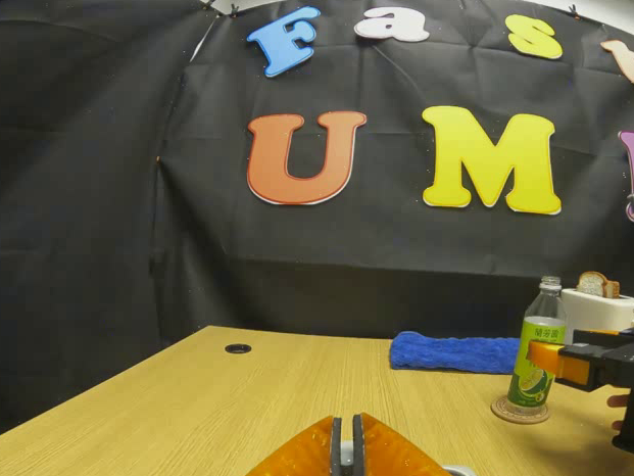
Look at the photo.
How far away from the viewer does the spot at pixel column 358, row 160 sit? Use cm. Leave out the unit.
78.2
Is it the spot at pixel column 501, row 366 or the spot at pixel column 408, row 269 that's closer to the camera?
spot at pixel column 501, row 366
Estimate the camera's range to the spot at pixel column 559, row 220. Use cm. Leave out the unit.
61.5
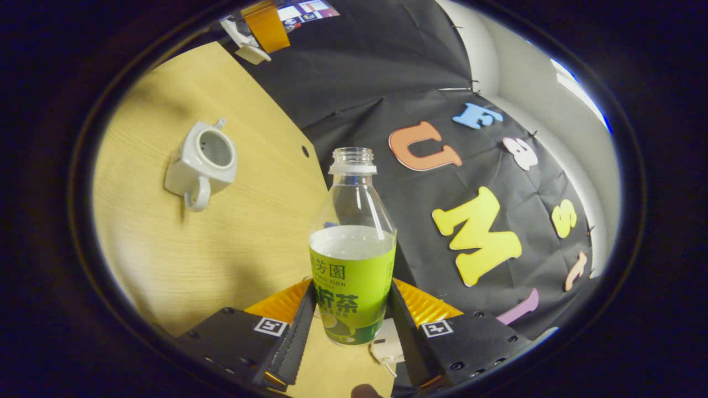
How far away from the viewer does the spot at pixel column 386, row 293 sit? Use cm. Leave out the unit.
11.2
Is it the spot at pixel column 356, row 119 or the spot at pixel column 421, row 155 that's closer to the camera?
spot at pixel column 421, row 155
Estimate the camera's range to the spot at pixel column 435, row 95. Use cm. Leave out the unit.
91.3
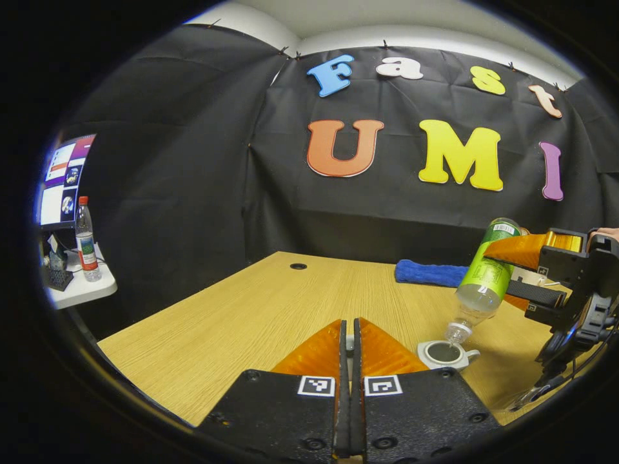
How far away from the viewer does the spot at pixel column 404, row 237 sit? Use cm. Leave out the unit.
66.8
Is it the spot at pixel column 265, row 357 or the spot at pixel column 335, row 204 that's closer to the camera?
spot at pixel column 265, row 357
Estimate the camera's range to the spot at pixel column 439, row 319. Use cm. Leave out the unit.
30.0
